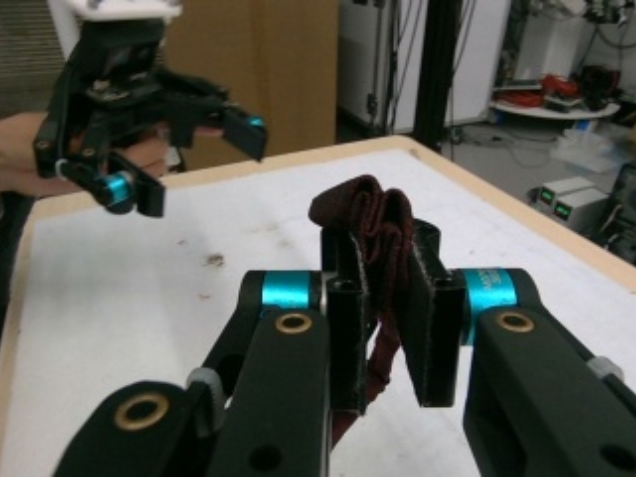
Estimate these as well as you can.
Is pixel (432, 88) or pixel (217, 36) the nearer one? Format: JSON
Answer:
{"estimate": "pixel (432, 88)"}
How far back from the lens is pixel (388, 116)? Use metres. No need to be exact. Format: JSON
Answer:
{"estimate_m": 1.4}
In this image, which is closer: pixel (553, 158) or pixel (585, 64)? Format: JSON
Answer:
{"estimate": "pixel (553, 158)"}
